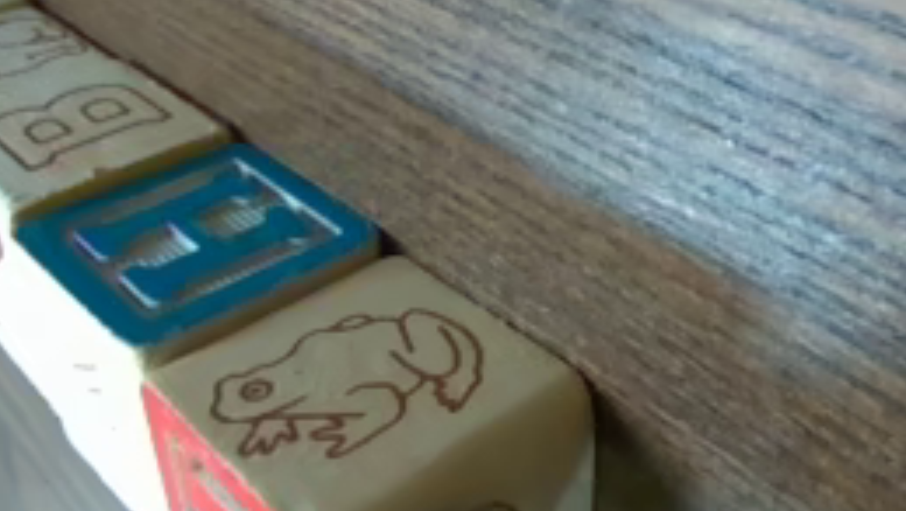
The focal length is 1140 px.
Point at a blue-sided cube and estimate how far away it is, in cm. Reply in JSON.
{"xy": [208, 243], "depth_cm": 11.8}
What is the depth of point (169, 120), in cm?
13.7
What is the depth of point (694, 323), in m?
0.09
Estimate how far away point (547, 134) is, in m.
0.09
